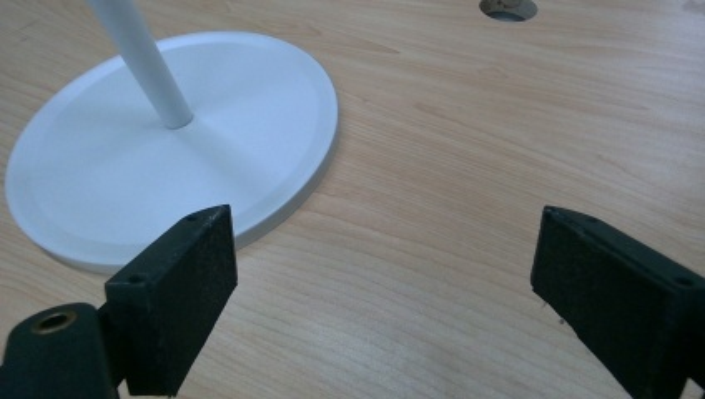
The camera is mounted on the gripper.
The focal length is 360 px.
Question: From where this photo was taken, how far away is the spot at (185, 341), in centimeters?
Answer: 7.2cm

Question: Who is nearer to the camera, the spot at (374, 225) or the spot at (202, 97)?
Answer: the spot at (374, 225)

Question: Is the distance from the camera to the spot at (359, 132) greater than the distance to the spot at (541, 336)? Reply YES or NO.
Answer: YES

Question: Check whether the distance from the camera to the spot at (300, 39) is below 10cm. Reply YES or NO.
Answer: NO

